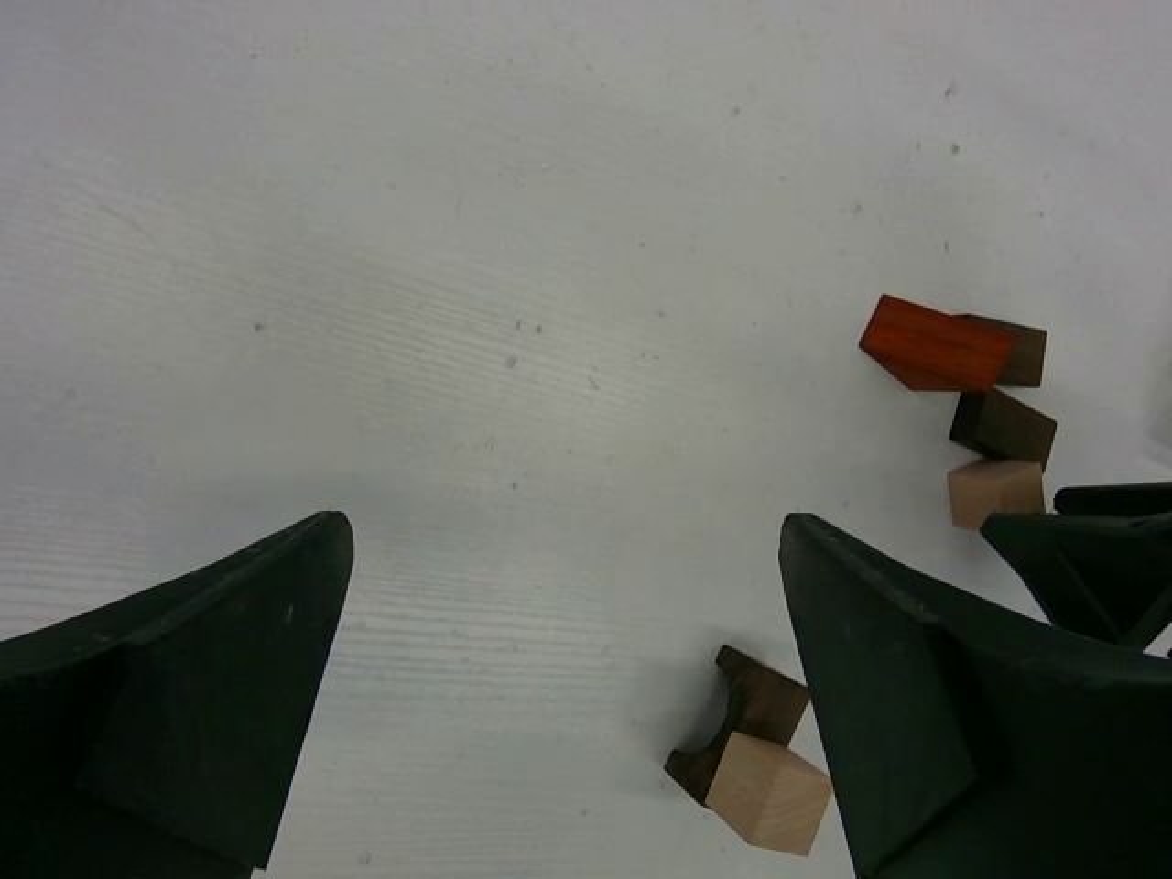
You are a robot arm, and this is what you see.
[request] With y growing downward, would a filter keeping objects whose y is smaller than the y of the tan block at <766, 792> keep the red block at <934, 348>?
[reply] yes
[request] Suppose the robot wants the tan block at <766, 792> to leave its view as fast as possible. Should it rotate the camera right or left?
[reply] left
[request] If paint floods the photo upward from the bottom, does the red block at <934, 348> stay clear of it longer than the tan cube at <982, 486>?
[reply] yes
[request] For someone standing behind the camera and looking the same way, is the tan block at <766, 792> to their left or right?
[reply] right
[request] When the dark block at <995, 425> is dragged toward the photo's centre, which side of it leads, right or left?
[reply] left
